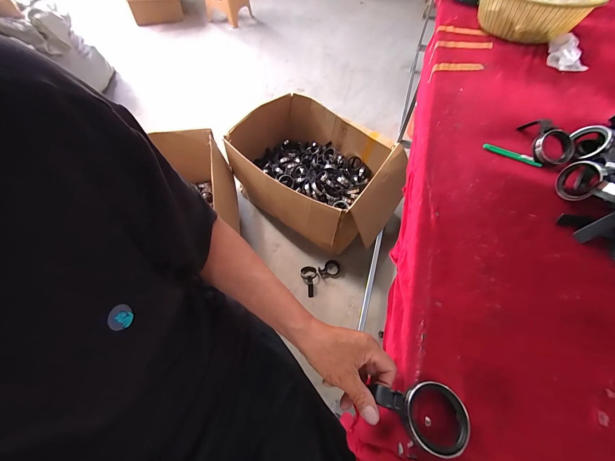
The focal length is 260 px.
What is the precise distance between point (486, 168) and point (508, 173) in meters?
0.044

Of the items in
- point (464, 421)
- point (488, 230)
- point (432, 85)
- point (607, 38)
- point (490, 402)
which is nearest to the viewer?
point (464, 421)

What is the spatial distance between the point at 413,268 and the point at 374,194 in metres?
0.599

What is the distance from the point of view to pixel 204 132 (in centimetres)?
112.0

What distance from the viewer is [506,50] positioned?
824 mm

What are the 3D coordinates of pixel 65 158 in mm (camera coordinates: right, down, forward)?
(-276, -82, 295)

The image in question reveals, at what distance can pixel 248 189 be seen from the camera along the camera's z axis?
48.83 inches

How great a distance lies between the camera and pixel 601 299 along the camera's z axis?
0.398 m

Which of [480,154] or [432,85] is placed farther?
[432,85]

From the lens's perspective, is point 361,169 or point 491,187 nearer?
point 491,187

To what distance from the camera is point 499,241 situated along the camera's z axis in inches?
17.79

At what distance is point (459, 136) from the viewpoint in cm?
59.8

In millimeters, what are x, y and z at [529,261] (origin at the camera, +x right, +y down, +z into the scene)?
(372, 51, 433)

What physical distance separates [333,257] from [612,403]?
3.016ft

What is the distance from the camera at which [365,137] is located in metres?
1.208

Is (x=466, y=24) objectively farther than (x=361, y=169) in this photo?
No

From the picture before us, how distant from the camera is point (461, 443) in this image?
0.284 m

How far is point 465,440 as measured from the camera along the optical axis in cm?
28.4

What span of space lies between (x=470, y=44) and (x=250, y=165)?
85.0 cm

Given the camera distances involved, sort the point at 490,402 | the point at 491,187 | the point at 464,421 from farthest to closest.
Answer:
the point at 491,187, the point at 490,402, the point at 464,421

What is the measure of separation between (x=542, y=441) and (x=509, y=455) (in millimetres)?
49

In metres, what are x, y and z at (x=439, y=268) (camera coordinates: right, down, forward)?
(0.221, 0.064, 0.433)

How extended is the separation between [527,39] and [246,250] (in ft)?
3.575
